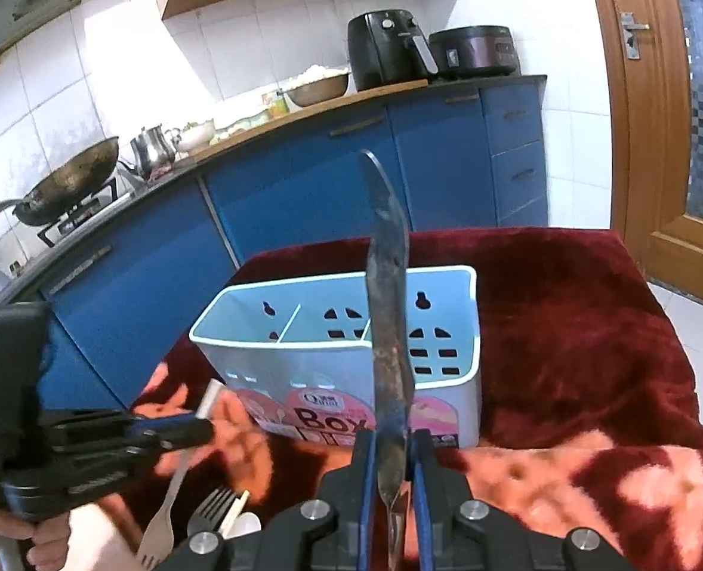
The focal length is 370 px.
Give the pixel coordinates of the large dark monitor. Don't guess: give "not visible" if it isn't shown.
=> not visible
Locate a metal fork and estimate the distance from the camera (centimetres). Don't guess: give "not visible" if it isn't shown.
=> (210, 508), 22.3 cm
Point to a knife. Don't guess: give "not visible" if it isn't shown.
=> (387, 302)
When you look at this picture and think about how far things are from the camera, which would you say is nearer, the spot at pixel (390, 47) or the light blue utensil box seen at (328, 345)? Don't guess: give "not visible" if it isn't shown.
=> That's the light blue utensil box seen at (328, 345).
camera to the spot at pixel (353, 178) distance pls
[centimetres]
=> The spot at pixel (353, 178) sits about 84.7 cm away.
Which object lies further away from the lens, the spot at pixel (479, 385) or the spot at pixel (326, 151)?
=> The spot at pixel (326, 151), it's more distant.
